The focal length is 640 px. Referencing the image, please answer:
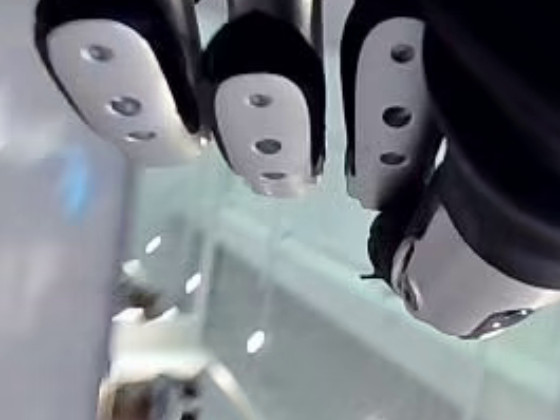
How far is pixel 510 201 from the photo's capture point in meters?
0.067

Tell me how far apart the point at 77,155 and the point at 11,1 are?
0.358 feet

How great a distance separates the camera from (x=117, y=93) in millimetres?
111

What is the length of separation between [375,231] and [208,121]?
0.042 m

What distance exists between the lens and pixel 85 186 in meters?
0.493

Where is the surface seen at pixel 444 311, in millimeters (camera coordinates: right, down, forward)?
(30, 18, 111)

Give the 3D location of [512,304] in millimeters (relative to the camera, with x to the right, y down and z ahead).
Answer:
(36, 15, 96)

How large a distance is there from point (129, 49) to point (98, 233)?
42.0 cm

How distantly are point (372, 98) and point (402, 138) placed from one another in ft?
0.034

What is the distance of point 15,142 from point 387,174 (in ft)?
1.332

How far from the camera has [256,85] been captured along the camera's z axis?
3.98 inches

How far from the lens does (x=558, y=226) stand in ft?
0.214

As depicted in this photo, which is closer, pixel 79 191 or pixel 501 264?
pixel 501 264

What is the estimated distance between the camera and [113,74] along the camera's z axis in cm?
10.6

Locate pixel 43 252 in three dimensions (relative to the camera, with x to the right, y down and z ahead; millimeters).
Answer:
(-168, 31, 489)

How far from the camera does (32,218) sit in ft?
1.581

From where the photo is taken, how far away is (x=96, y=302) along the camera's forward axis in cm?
51.3

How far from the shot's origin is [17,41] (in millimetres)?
455

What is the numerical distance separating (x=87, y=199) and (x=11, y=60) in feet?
0.353

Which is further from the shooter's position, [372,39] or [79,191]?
[79,191]
